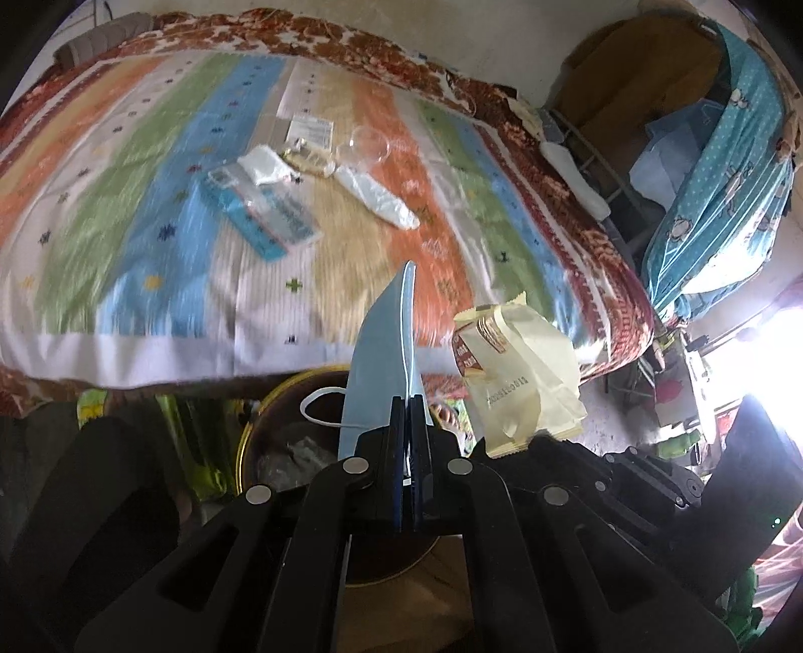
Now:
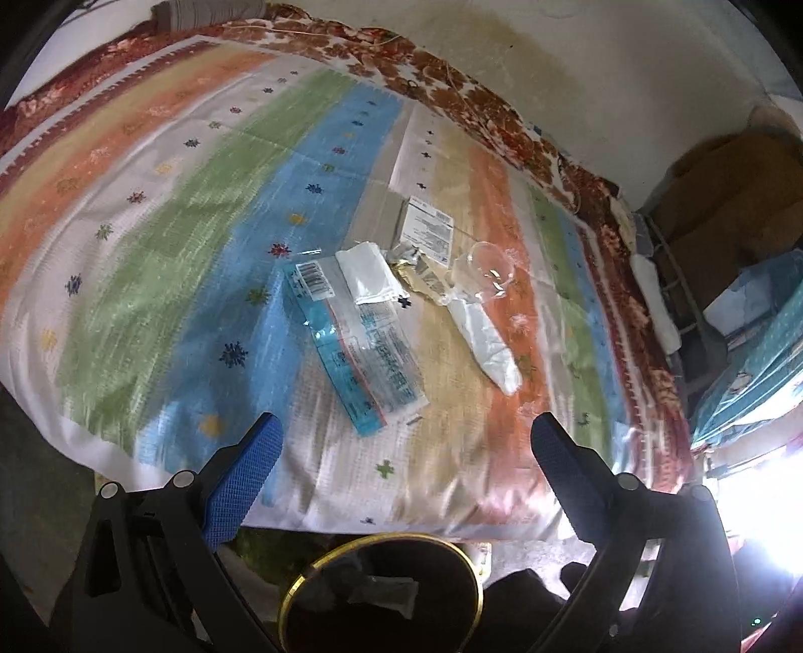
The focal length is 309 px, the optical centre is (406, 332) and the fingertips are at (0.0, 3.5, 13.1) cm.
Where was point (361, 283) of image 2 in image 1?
[258, 170]
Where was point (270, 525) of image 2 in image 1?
[209, 371]
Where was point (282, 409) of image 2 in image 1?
[205, 256]
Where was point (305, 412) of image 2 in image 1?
[223, 254]
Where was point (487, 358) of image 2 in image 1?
[377, 206]
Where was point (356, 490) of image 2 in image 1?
[271, 305]
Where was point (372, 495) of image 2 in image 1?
[287, 309]
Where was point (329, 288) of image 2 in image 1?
[234, 179]
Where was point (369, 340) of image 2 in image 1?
[269, 204]
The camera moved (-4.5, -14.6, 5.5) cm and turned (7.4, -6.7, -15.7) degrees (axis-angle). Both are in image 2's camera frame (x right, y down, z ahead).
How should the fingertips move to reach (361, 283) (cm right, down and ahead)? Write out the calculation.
Match in image 1: (258, 170)
Lens distortion: too large to triangulate
Estimated depth ≈ 30.3 cm
Right of the camera = (x - centre x) × depth / focal length = (361 - 406) × 30.3 / 309 = -4.4 cm
Down from the camera = (y - centre y) × depth / focal length = (283 - 332) × 30.3 / 309 = -4.8 cm
From the fingertips = (right, down, depth) - fingertips = (-4.4, -4.8, 30.3) - (0.0, 3.5, 13.1) = (-4.4, -8.3, 17.2) cm
Between the fingers? no
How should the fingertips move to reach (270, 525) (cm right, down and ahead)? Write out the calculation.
Match in image 1: (209, 371)
Lens distortion: too large to triangulate
Estimated depth ≈ 20.8 cm
Right of the camera ≈ -11.7 cm
Down from the camera ≈ 16.5 cm
From the fingertips = (right, down, depth) - fingertips = (-11.7, 16.5, 20.8) - (0.0, 3.5, 13.1) = (-11.7, 13.0, 7.7) cm
Between the fingers? no
